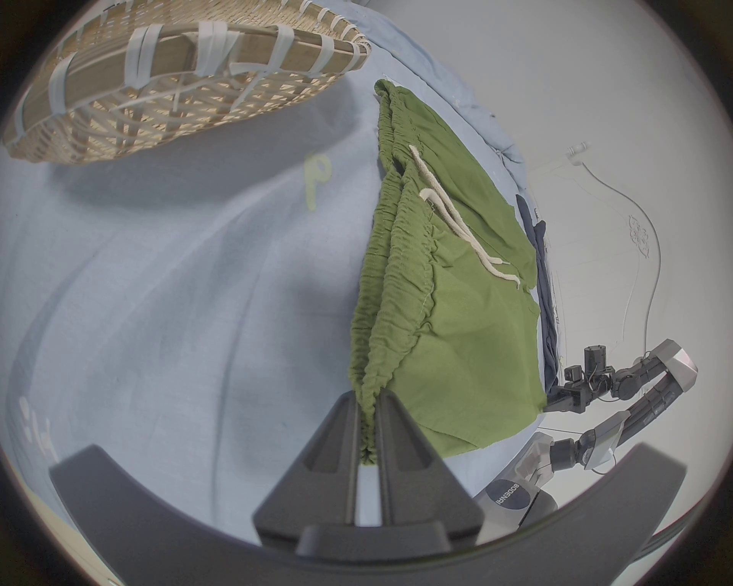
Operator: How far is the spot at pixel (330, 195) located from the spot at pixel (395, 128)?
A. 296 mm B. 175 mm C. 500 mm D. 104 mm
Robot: D.
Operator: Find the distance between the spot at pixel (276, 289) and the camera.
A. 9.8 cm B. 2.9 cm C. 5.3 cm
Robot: A.
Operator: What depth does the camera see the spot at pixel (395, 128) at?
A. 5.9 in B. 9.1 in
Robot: A.
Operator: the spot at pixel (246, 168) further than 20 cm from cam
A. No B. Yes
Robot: A.
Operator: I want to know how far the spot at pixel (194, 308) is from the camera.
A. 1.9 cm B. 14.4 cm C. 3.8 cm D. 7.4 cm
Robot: D.
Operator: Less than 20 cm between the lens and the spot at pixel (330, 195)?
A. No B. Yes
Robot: B.
